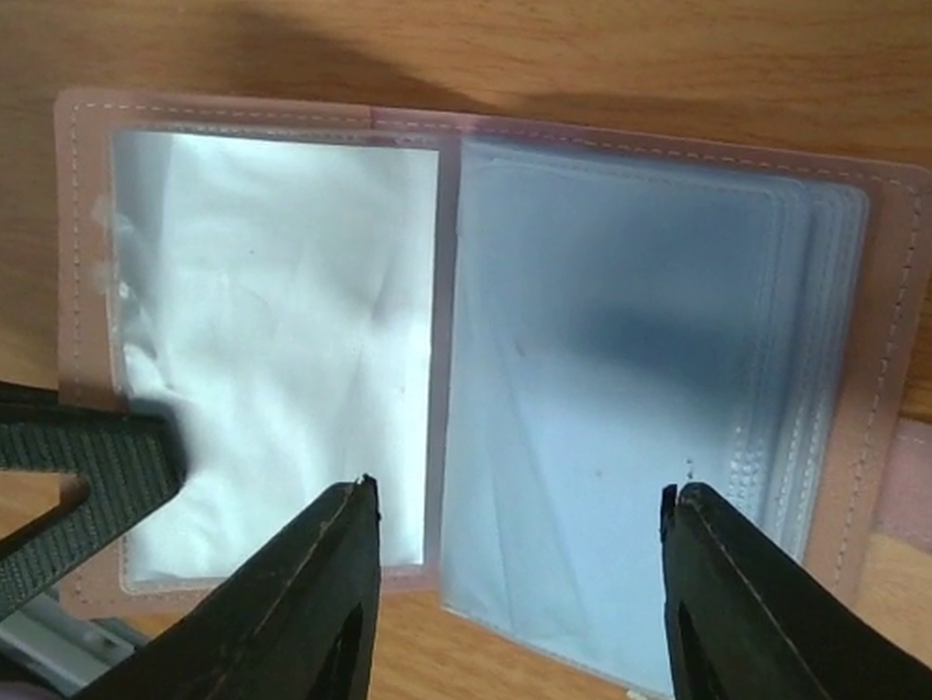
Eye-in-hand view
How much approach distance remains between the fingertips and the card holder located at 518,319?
1.5 in
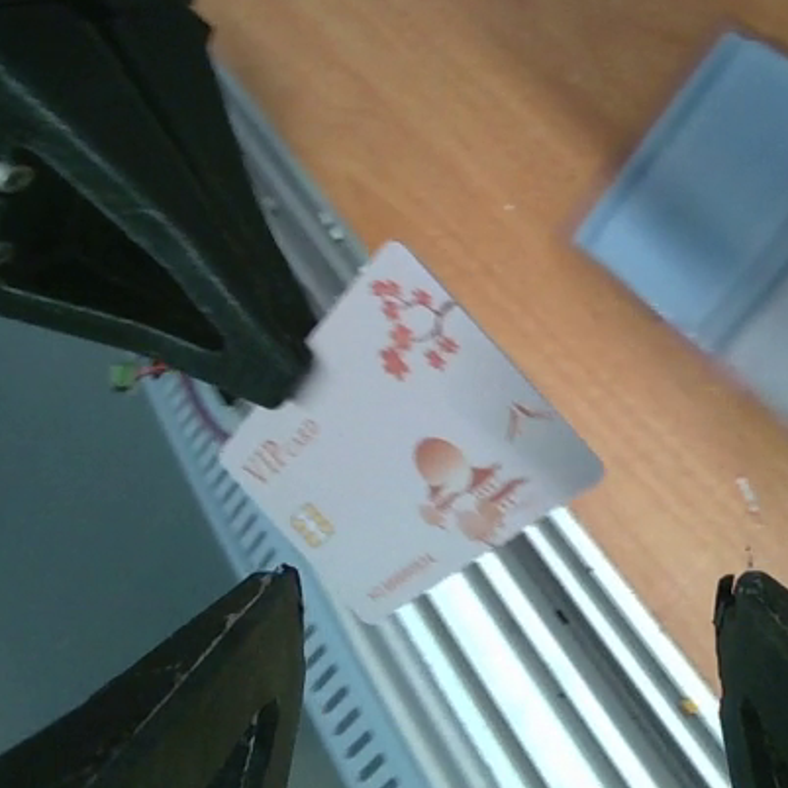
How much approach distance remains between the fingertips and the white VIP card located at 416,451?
2.0 in
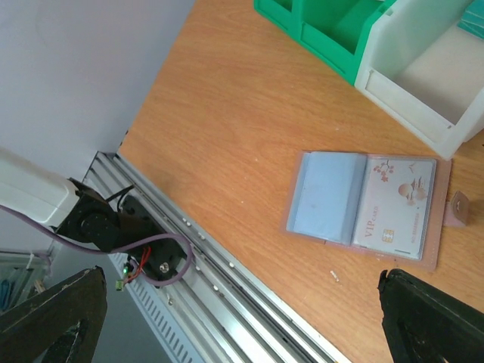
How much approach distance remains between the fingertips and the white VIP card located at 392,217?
6.5 in
